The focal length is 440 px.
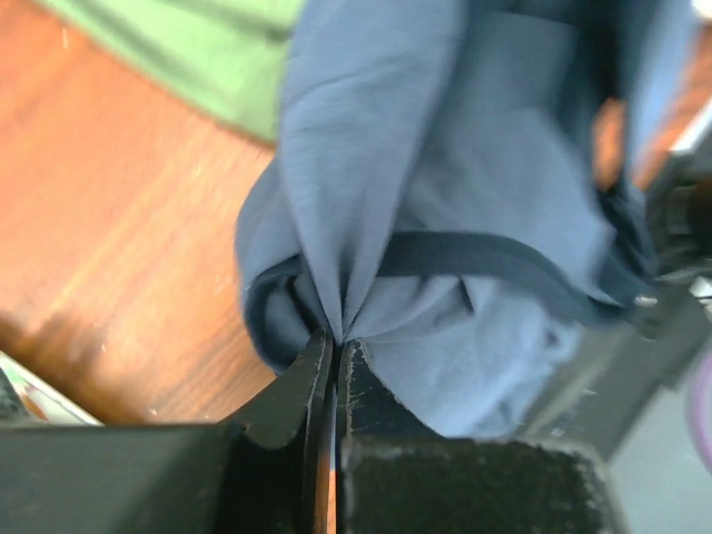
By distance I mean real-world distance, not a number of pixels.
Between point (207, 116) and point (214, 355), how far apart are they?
14.5 centimetres

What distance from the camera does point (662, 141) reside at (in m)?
0.33

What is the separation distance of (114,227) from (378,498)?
0.27 m

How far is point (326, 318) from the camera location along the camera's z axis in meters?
0.12

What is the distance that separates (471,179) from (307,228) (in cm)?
6.6

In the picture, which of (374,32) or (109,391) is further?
(109,391)

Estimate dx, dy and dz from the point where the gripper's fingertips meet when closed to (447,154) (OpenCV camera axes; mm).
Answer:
(39, -66, 8)

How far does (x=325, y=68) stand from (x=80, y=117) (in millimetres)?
194

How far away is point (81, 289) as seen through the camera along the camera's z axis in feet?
0.81

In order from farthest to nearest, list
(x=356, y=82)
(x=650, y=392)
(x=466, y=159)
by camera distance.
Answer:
(x=650, y=392)
(x=466, y=159)
(x=356, y=82)

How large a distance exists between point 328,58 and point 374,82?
0.050 feet

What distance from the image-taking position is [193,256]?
0.26 meters

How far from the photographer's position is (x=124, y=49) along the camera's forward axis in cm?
24.3

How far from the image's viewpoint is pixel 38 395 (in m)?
0.22

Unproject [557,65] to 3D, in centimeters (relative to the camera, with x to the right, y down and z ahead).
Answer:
(8.4, -8.9, 18.6)

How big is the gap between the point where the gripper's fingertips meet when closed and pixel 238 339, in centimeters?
13.6

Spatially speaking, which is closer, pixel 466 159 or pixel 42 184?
pixel 466 159

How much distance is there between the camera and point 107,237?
249 millimetres

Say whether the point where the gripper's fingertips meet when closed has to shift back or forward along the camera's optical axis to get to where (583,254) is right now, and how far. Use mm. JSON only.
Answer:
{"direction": "forward", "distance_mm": 26}

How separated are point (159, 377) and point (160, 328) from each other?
29mm

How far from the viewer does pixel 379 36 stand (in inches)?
5.07

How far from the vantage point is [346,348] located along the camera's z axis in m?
0.12

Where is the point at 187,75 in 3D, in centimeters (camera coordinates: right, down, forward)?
(-10.0, -11.1, 24.4)

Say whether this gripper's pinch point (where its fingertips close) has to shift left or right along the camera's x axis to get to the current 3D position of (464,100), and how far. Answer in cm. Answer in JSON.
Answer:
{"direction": "right", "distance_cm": 4.7}

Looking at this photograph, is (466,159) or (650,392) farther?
(650,392)

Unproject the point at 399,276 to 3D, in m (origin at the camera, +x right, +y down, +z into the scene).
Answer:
(0.012, 0.002, 0.140)

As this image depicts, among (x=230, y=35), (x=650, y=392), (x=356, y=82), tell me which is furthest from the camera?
(x=650, y=392)
